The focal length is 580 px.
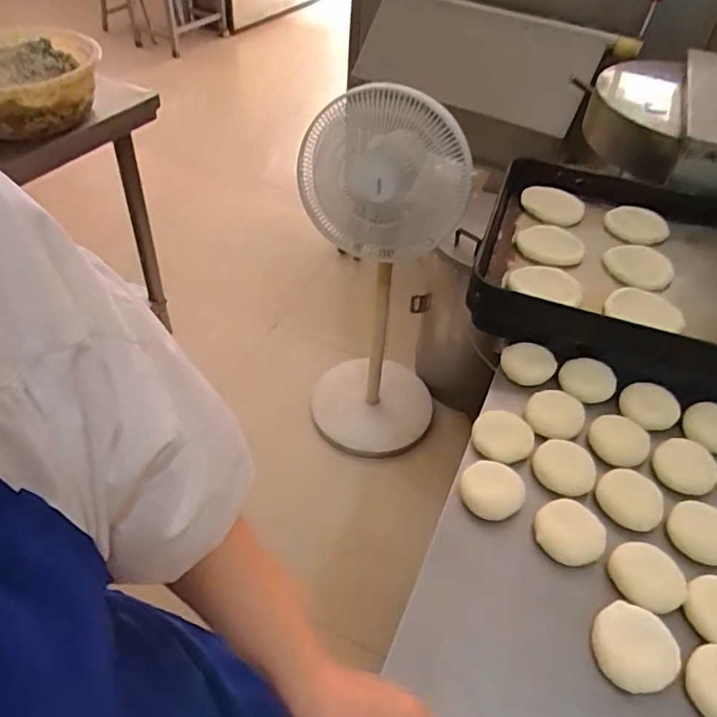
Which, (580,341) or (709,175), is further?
(709,175)

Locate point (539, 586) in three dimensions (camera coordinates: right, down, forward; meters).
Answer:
(0.177, 0.222, 0.564)

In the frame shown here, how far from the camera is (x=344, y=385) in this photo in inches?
72.65

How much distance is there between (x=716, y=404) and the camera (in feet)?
2.347

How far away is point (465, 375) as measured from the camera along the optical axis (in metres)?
1.644

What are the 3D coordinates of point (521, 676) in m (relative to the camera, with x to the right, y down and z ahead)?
(0.140, 0.273, 0.498)

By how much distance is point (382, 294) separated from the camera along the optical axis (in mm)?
1492

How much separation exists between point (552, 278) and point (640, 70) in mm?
1076

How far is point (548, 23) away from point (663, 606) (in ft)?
5.303

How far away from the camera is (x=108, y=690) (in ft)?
0.942

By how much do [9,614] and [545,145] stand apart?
1751mm

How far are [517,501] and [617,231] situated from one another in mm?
560

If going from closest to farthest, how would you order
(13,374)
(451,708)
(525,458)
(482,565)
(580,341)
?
(13,374) < (451,708) < (482,565) < (525,458) < (580,341)

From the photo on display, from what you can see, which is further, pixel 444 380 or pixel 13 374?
pixel 444 380

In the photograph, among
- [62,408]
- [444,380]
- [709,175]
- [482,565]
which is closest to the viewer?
[62,408]

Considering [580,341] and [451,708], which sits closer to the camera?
[451,708]

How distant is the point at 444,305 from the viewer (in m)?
1.573

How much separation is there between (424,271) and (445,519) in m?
1.001

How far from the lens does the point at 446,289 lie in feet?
5.004

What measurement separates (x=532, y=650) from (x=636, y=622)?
102 mm

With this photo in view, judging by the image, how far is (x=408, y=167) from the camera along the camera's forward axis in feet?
4.067

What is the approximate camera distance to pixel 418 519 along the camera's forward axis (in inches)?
71.35

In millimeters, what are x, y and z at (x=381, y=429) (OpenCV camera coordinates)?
(72, 218, 1785)
